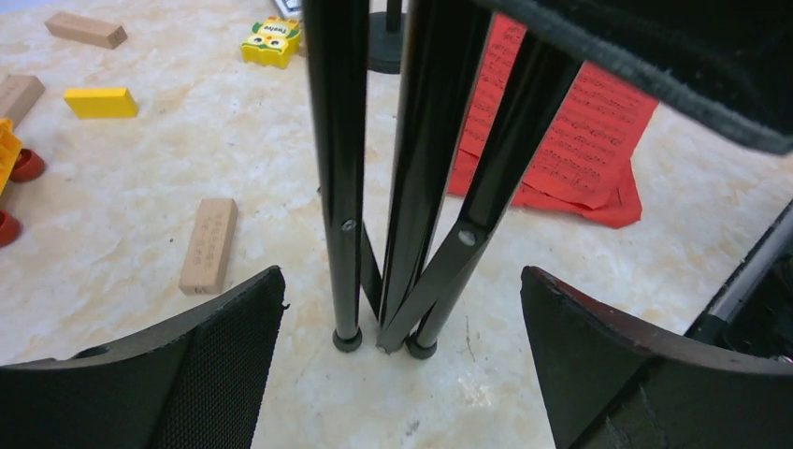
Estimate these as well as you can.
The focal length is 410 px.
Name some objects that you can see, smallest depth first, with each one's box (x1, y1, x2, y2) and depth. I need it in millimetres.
black folding stool: [303, 0, 793, 358]; 56 mm
black round base: [333, 328, 362, 353]; 257 mm
black round base: [406, 334, 438, 360]; 257 mm
wooden block: [179, 198, 238, 295]; 276 mm
yellow block: [64, 88, 138, 119]; 359 mm
wooden block: [45, 12, 127, 50]; 425 mm
yellow toy box: [241, 16, 302, 68]; 433 mm
black round base: [368, 11, 406, 74]; 445 mm

